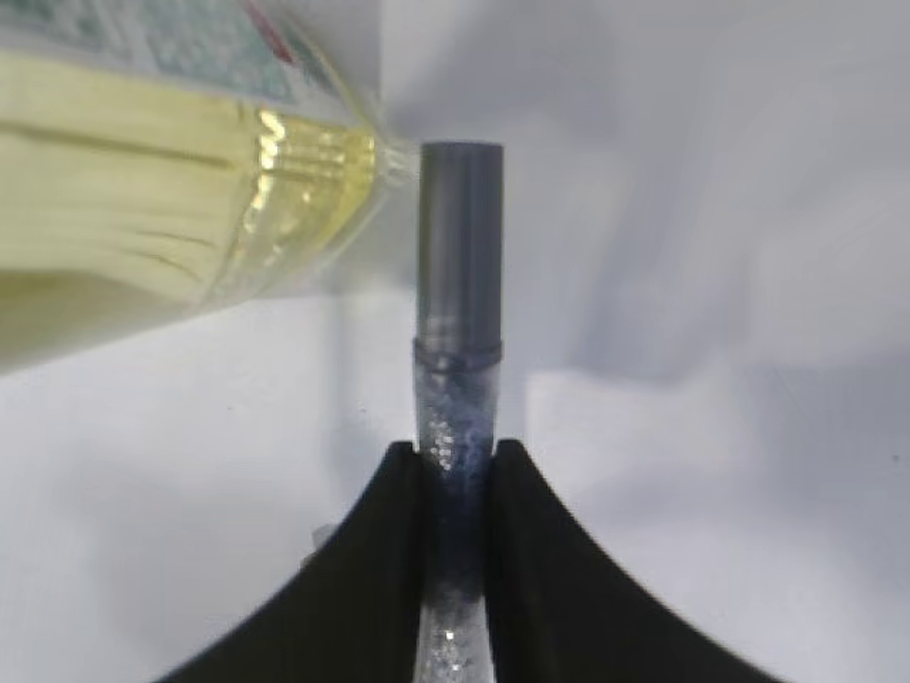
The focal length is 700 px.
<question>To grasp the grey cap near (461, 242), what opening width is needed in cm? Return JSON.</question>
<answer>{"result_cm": 1.2}</answer>
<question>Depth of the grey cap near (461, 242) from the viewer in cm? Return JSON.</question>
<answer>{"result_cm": 10.2}</answer>
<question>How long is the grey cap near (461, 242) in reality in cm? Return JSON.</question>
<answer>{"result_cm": 3.1}</answer>
